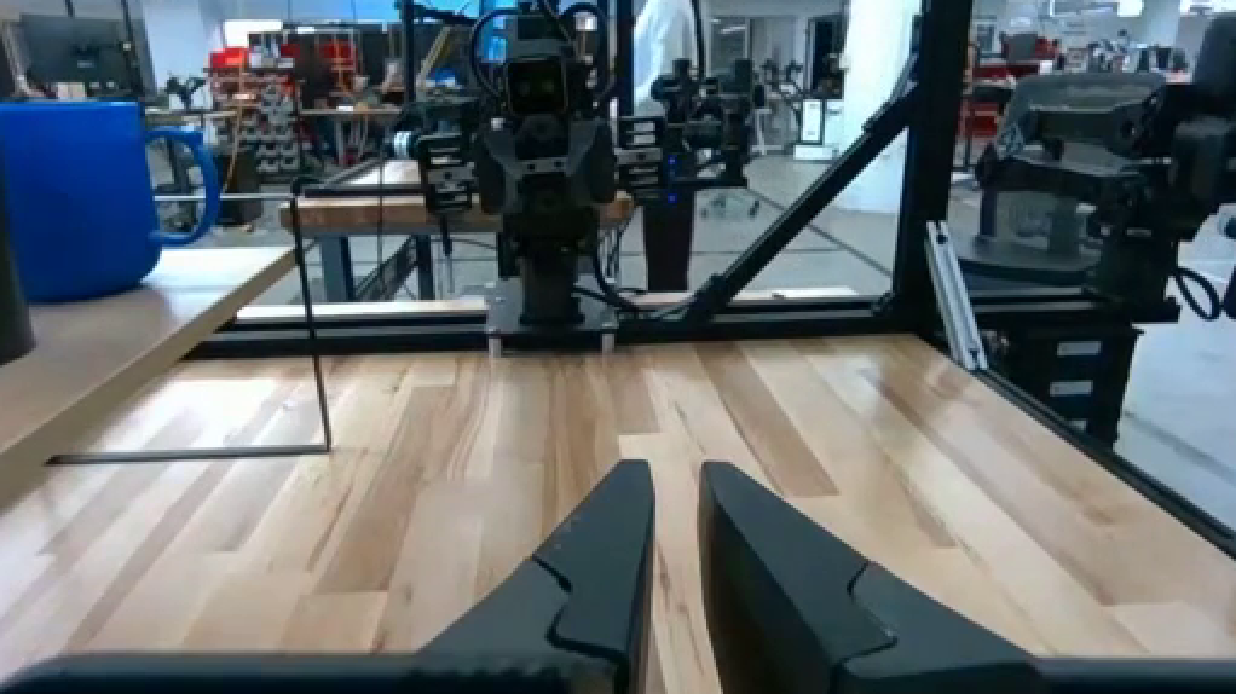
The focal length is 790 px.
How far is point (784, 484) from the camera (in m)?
0.510
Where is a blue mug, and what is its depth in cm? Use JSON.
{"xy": [85, 235], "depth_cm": 38.1}
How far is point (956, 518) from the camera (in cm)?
46.6
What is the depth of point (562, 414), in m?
0.621
